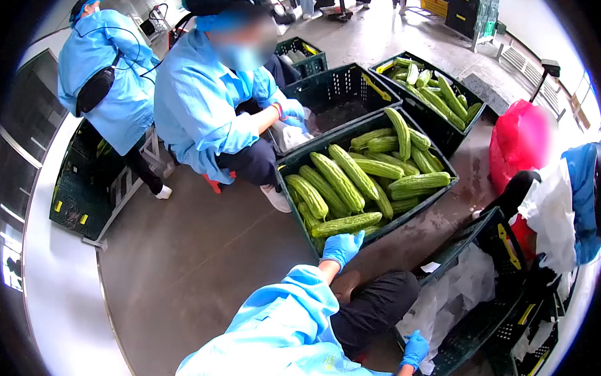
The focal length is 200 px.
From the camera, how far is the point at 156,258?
1.05 m

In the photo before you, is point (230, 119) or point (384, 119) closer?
point (230, 119)

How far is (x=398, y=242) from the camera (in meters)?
0.81

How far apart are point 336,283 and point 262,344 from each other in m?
0.63

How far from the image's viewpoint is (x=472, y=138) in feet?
3.00

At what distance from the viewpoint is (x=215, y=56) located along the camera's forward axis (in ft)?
1.49

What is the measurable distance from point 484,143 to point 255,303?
1466 mm

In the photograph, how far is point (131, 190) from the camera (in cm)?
121.2

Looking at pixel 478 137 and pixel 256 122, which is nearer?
pixel 256 122

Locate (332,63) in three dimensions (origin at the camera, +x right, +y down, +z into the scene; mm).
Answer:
(258, -1004, 1407)

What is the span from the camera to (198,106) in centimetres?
43.1

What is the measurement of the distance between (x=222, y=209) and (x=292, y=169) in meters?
0.54

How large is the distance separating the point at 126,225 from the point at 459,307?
91.32 inches

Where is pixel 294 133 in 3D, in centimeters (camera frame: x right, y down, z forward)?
(-2.8, -25.0, 91.2)

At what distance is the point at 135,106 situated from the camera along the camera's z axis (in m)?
0.75

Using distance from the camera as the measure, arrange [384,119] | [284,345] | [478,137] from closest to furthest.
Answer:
[284,345] → [384,119] → [478,137]

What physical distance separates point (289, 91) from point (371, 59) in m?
0.95

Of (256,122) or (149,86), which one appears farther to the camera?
(149,86)

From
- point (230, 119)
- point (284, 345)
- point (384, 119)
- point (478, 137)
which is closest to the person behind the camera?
point (284, 345)

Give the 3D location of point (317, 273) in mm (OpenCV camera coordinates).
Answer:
(37, 182, 407)

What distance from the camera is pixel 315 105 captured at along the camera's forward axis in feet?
3.53

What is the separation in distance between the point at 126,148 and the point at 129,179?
1.948 ft

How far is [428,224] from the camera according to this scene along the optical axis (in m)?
0.80
